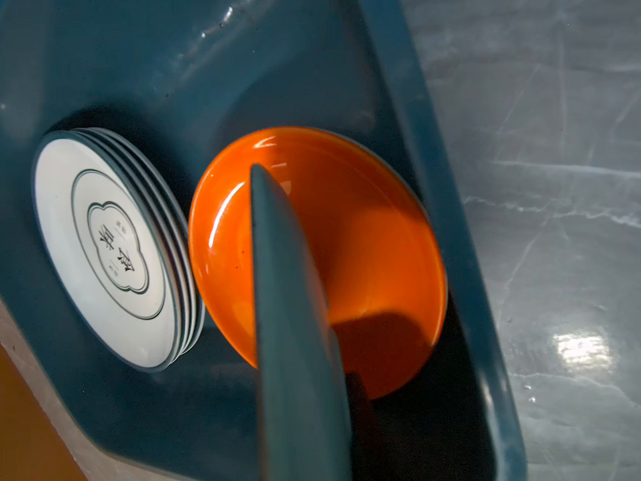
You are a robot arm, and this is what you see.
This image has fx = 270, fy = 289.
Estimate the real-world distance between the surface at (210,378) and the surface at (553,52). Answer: 30.7 centimetres
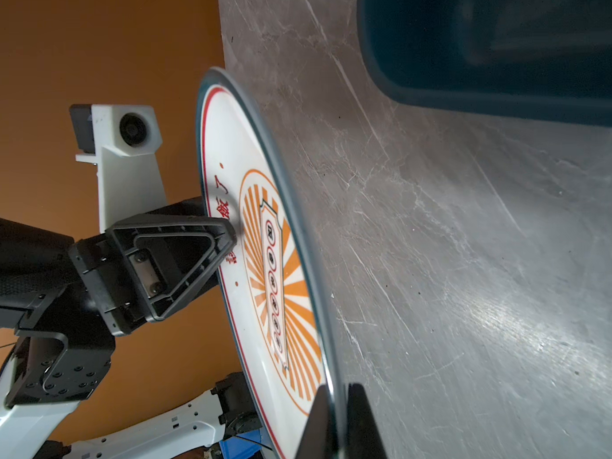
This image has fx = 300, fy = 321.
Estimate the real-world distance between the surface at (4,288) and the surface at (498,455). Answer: 37.4 centimetres
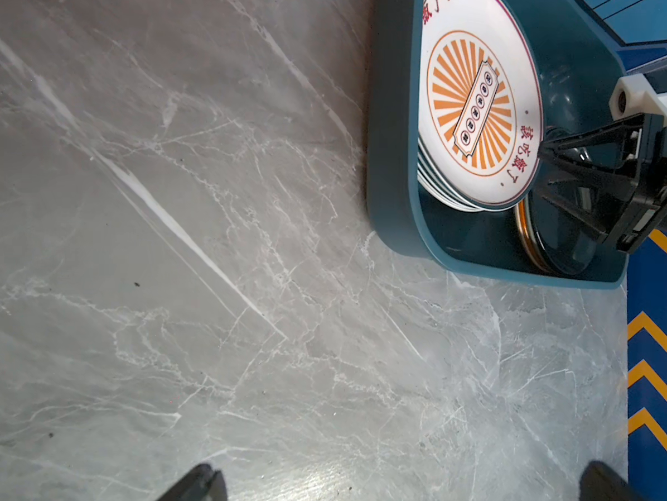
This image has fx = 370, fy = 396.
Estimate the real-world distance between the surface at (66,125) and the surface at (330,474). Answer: 24.2 centimetres
